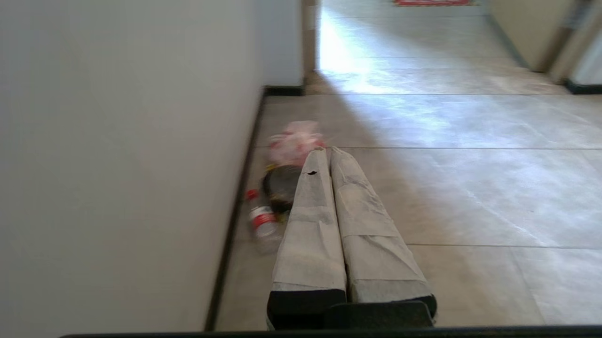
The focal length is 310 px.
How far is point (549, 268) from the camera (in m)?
0.790
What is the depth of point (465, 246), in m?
0.843
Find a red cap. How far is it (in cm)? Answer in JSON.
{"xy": [251, 194], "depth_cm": 94.2}
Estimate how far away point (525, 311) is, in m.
0.717
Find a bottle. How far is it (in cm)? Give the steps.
Pixel: (264, 223)
Edge pixels: (251, 223), (274, 217)
Span in the image = √((274 − 251)² + (223 − 217)²) = 24 px
Actual span ≈ 6.9 cm
Depth = focal length × actual span ÷ span in the image = 310 × 6.9 ÷ 24 = 89.1 cm
